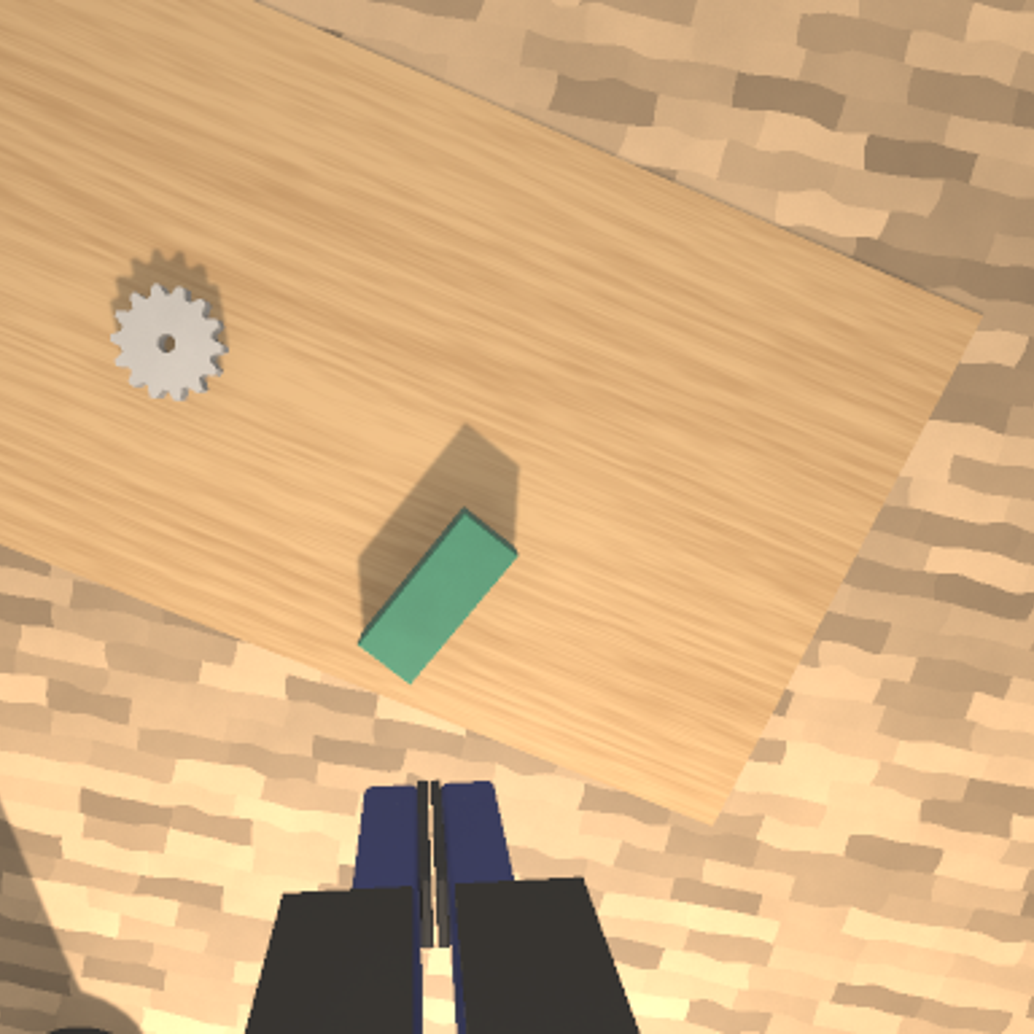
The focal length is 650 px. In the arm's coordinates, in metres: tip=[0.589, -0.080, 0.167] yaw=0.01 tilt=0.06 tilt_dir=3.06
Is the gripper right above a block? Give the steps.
Block: pixel (437, 596)
Where the gripper would land: (439, 622)
Offset right in the picture ≈ -0.001 m
Offset up in the picture ≈ 0.011 m
Picture right, in the arm's axes = (cos(yaw), sin(yaw)) = (cos(0.01), sin(0.01)) = (1.000, 0.010)
Picture up, in the arm's axes = (-sin(yaw), cos(yaw)) = (-0.010, 1.000)
Move = offset right × picture right + offset up × picture up = -0.001 × (1.000, 0.010) + 0.011 × (-0.010, 1.000) = (-0.001, 0.011) m
New position = tip + move = (0.589, -0.080) + (-0.001, 0.011) = (0.588, -0.069) m
Length of the move = √((-0.001)² + 0.011²) = 0.011 m
Lined up (within 0.02 m)? 0.011 < 0.02, so yes
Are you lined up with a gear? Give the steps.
Gear: pixel (152, 335)
Where the gripper would land: (439, 622)
Offset right in the picture ≈ -0.119 m
Offset up in the picture ≈ 0.127 m
Picture right, in the arm's axes = (cos(yaw), sin(yaw)) = (cos(0.01), sin(0.01)) = (1.000, 0.010)
Picture up, in the arm's axes = (-sin(yaw), cos(yaw)) = (-0.010, 1.000)
Move = offset right × picture right + offset up × picture up = -0.119 × (1.000, 0.010) + 0.127 × (-0.010, 1.000) = (-0.120, 0.126) m
New position = tip + move = (0.589, -0.080) + (-0.120, 0.126) = (0.469, 0.046) m
Length of the move = √((-0.120)² + 0.126²) = 0.174 m
Lined up (within 0.02 m)? 0.174 ≥ 0.02, so no
